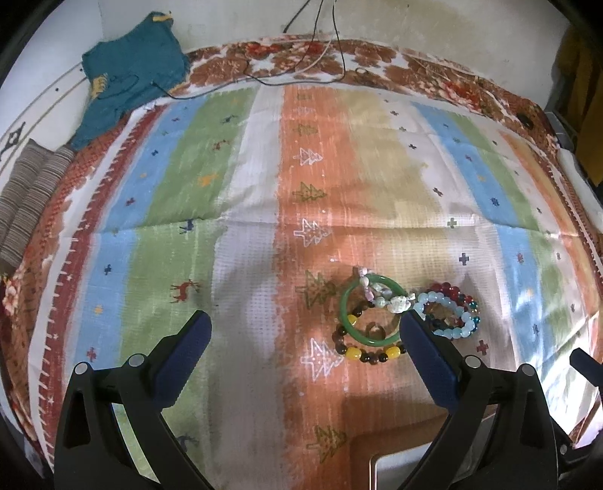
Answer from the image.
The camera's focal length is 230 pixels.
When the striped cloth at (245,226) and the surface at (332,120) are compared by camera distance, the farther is the surface at (332,120).
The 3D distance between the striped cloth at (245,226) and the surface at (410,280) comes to 7.7 inches.
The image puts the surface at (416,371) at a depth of 7.4 inches.
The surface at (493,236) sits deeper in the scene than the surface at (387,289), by 1.4 inches.
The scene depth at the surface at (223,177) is 11.6 inches.
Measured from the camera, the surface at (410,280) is 9.3 inches away.
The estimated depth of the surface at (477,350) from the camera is 7.5 inches.
